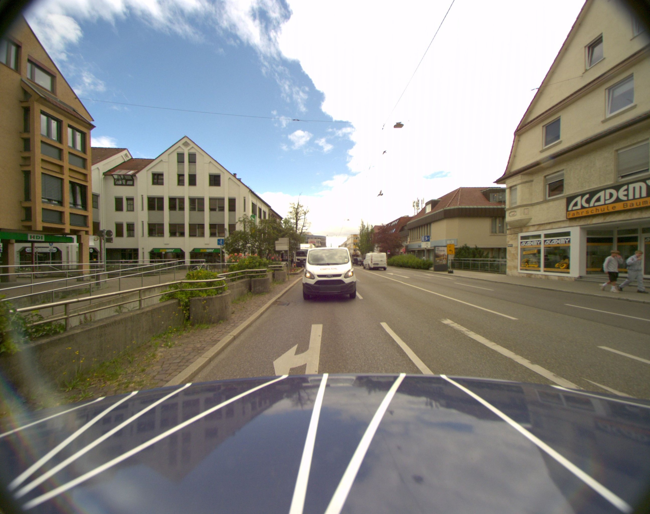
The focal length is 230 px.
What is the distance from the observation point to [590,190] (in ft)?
38.2

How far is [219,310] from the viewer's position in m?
5.24

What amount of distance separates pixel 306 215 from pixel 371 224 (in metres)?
31.6

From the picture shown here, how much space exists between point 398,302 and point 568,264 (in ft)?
39.2

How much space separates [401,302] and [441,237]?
28.8 meters

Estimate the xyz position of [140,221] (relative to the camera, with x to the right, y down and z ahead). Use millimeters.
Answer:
(-23508, -4753, 28837)

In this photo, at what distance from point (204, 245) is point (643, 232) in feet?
122

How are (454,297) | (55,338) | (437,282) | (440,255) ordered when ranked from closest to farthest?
(55,338) → (454,297) → (437,282) → (440,255)

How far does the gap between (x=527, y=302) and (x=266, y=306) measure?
29.5ft

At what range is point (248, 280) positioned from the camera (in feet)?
30.8

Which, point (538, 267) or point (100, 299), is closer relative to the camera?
point (100, 299)

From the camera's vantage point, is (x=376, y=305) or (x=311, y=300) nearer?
(x=376, y=305)

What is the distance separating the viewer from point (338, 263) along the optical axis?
10110 mm

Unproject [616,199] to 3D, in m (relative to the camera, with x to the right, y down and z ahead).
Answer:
(13.38, -2.75, 10.54)

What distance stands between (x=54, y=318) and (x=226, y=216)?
96.6ft

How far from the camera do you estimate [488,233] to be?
30403 millimetres

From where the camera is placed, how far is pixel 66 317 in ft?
9.00

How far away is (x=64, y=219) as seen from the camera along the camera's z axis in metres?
12.9

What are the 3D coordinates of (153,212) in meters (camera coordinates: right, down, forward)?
(-22.03, -5.93, 29.11)

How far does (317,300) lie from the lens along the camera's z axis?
8.01 metres

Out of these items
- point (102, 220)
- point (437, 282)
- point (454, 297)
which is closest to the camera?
point (454, 297)

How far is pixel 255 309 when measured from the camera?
7.14 metres

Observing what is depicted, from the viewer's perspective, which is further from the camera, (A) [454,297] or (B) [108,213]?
(B) [108,213]
